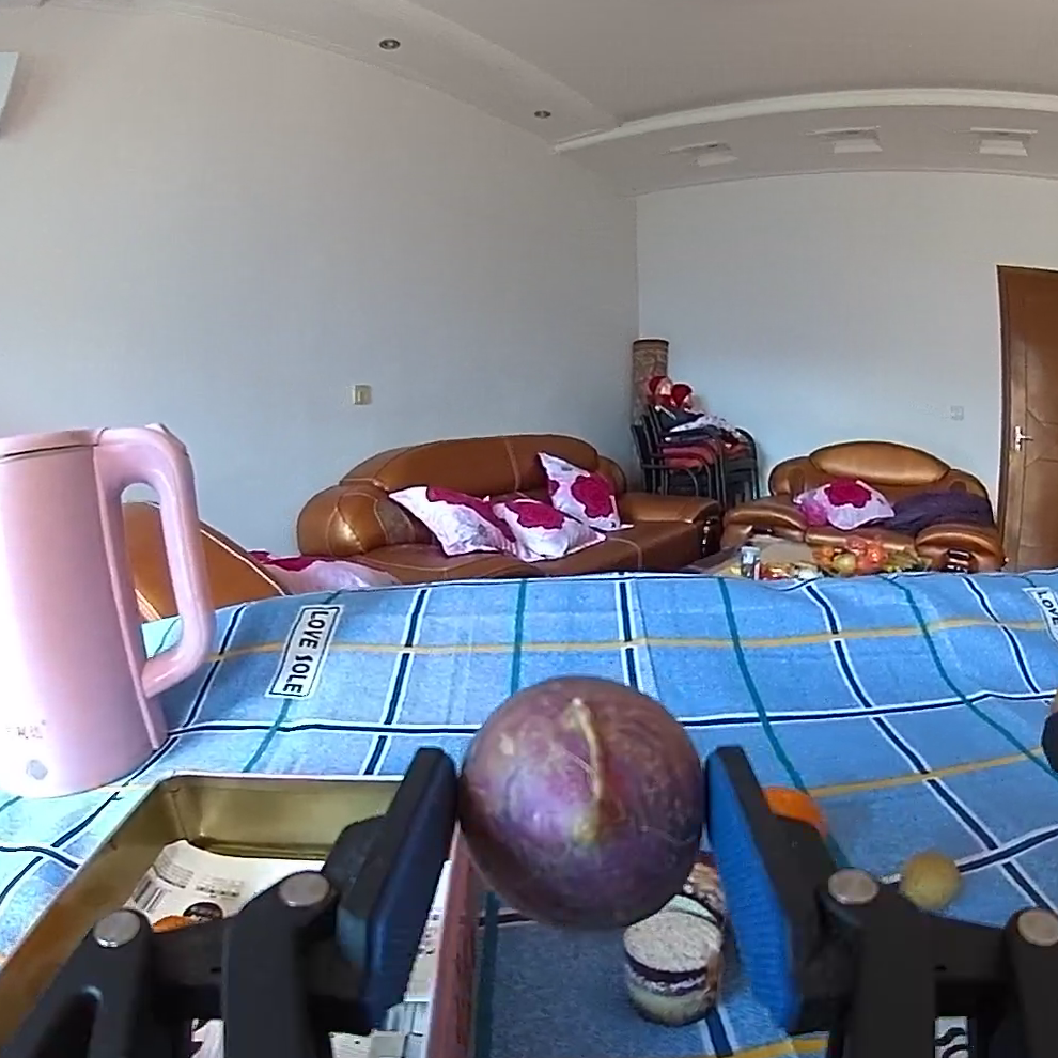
The z-distance from the camera to the purple passion fruit near column 582, row 815 is 9.8 centimeters.
The purple passion fruit near column 582, row 815 measures 4.2 centimeters across.
